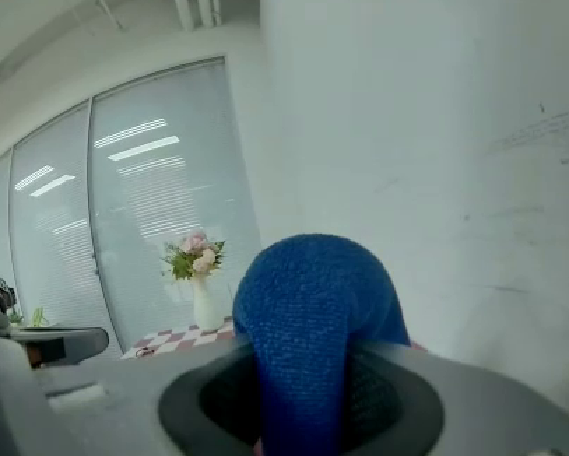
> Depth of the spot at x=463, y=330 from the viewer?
It's roughly 220 mm from the lens.
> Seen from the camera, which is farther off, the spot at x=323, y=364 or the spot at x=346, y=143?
The spot at x=346, y=143 is farther.
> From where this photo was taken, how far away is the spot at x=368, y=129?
365 mm.
